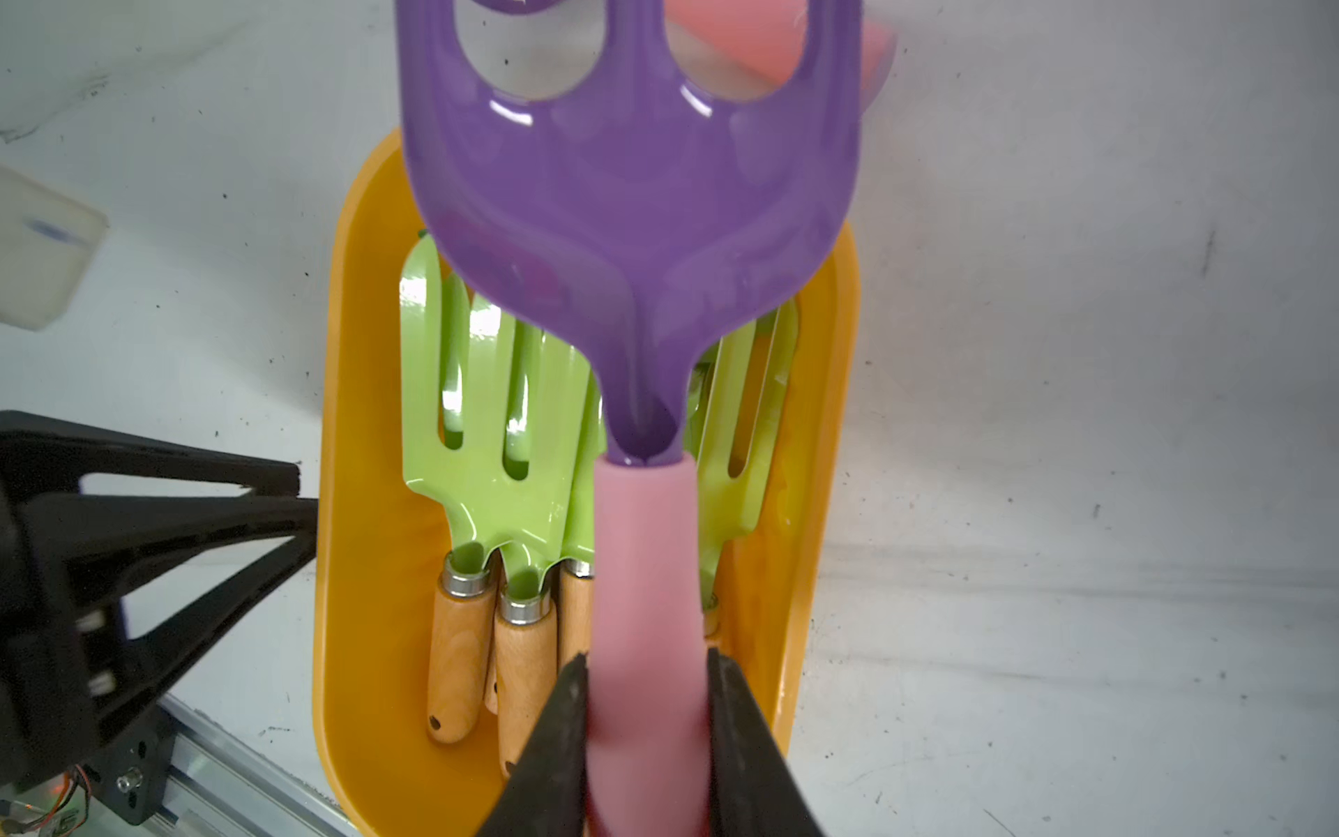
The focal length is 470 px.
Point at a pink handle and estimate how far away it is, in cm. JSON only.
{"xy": [648, 748], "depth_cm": 7.1}
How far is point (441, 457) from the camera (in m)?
0.163
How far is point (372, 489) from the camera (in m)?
0.161
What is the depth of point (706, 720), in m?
0.075
